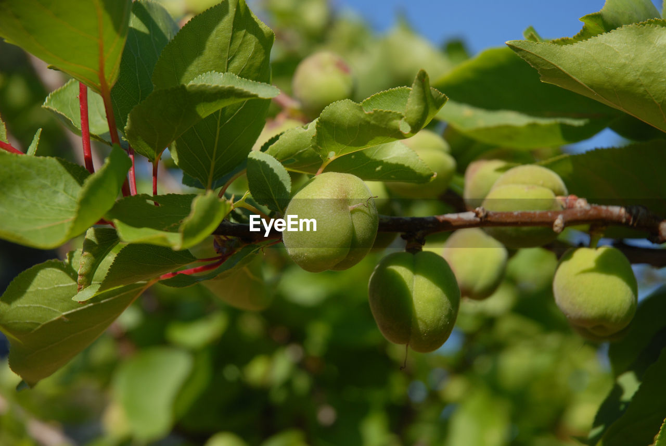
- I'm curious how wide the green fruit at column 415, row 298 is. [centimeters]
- About 3 centimeters across.
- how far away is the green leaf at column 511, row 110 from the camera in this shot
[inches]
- Around 13 inches.
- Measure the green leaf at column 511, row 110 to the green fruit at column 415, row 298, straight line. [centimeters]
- Somewhere around 12 centimeters.
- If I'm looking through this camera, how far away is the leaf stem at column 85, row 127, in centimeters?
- It's about 24 centimeters away.
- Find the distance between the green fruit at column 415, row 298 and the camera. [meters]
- Estimated at 0.26 meters.
